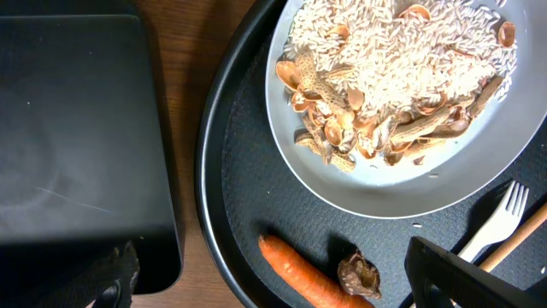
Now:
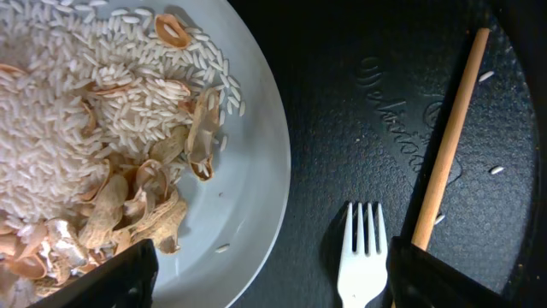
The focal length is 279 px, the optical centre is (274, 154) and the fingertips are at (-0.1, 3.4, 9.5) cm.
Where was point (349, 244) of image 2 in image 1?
[505, 203]
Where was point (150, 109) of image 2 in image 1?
[469, 76]
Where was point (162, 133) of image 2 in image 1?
[466, 92]
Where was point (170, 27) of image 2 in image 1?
[504, 32]
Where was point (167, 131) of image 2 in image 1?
[469, 92]
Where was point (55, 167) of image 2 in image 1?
[414, 85]
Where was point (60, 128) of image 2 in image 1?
[435, 64]
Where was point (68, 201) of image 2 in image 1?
[401, 107]
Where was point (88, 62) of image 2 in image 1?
[456, 30]
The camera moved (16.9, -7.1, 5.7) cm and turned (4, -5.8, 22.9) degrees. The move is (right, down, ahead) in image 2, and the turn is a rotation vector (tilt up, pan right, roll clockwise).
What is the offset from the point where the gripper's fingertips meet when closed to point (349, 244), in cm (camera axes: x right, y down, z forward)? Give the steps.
Match in image 1: (505, 203)
Lens distortion: small
With the camera's turn undone = (505, 203) rotated by (-4, 5.8, -22.9) degrees = (563, 119)
Parallax in x = 563 − 349 = 214 px
Pixels from centre = 563 − 274 = 289 px
Depth = (focal length × move right − pixels from centre × move ahead) ÷ parallax = (279 × 16.9 − 289 × 5.7) ÷ 214 = (4715.1 − 1647.3) ÷ 214 = 3067.8 ÷ 214 = 14.3 cm
Right of the camera = (x − centre x) × depth ÷ focal length = (349 − 274) × 14.3 ÷ 279 = 3.8 cm
Down from the camera = (y − centre y) × depth ÷ focal length = (244 − 154) × 14.3 ÷ 279 = 4.6 cm
From the fingertips = (right, down, depth) − fingertips = (3.8, 4.6, 14.3) − (-0.1, 3.4, 9.5) = (3.9, 1.2, 4.8) cm
Would the fingertips close on that exact spot? no
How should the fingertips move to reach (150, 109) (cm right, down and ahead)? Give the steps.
Match in image 1: (469, 76)
Lens distortion: small
With the camera's turn undone = (469, 76) rotated by (-4, 5.8, -22.9) degrees = (462, 13)
Parallax in x = 462 − 150 = 312 px
Pixels from centre = 462 − 274 = 188 px
Depth = (focal length × move right − pixels from centre × move ahead) ÷ parallax = (279 × 16.9 − 188 × 5.7) ÷ 312 = (4715.1 − 1071.6) ÷ 312 = 3643.5 ÷ 312 = 11.7 cm
Right of the camera = (x − centre x) × depth ÷ focal length = (150 − 274) × 11.7 ÷ 279 = -5.2 cm
Down from the camera = (y − centre y) × depth ÷ focal length = (109 − 154) × 11.7 ÷ 279 = -1.9 cm
From the fingertips = (right, down, depth) − fingertips = (-5.2, -1.9, 11.7) − (-0.1, 3.4, 9.5) = (-5.1, -5.3, 2.2) cm
Would the fingertips close on that exact spot? no
